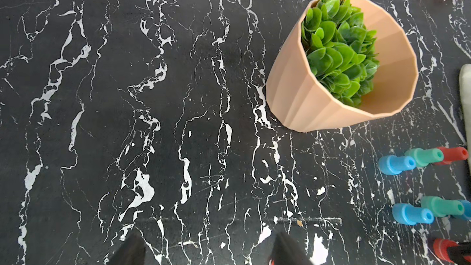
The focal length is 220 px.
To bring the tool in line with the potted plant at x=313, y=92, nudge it right.
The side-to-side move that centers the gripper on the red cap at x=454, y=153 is 35.1 cm right.
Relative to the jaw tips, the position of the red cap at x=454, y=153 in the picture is higher.
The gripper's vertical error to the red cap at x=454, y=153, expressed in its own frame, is 9.4 cm down.
